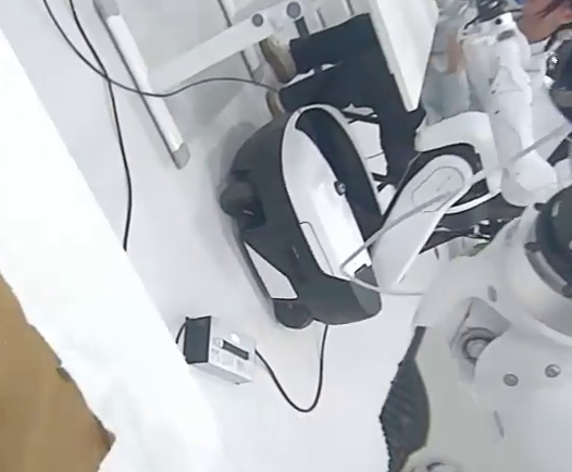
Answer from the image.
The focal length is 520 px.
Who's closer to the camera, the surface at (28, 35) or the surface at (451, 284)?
the surface at (451, 284)
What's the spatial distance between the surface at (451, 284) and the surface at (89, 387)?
about 0.238 metres
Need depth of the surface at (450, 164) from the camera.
about 1.613 metres
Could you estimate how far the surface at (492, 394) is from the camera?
about 0.299 metres
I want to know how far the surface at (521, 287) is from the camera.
about 0.269 metres
